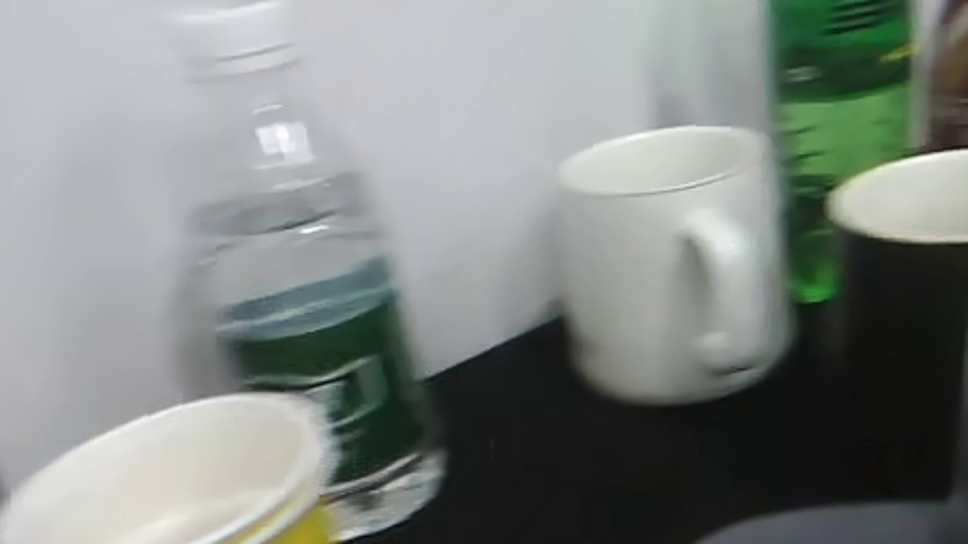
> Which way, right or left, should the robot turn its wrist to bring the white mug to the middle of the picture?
right
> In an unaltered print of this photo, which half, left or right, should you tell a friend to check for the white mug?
right
